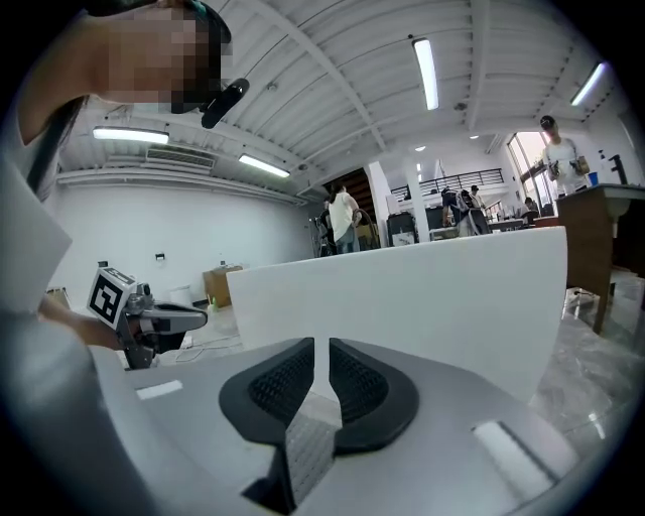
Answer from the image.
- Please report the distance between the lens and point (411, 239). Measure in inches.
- 89.7 inches
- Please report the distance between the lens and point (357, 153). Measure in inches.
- 116.5 inches
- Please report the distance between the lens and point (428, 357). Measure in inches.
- 10.7 inches
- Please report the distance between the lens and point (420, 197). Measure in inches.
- 96.0 inches
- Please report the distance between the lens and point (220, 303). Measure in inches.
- 84.7 inches
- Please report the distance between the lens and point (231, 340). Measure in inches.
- 40.5 inches
